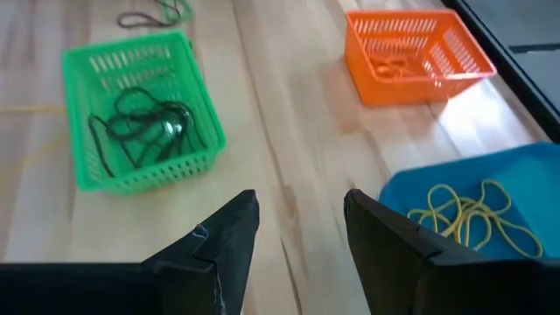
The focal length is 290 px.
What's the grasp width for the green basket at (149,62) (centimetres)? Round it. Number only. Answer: 11
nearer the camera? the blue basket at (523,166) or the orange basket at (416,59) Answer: blue basket
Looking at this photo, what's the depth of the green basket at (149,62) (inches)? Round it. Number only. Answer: 12
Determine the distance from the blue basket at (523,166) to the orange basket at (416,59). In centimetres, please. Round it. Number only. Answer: 19
